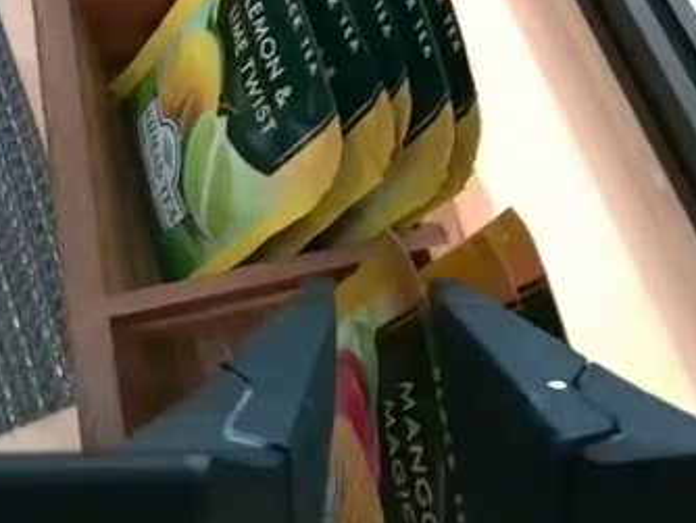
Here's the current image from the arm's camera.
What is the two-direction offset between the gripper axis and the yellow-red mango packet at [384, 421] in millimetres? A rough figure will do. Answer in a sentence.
You point straight at the yellow-red mango packet at [384, 421] after moving 2 mm left and 15 mm down.
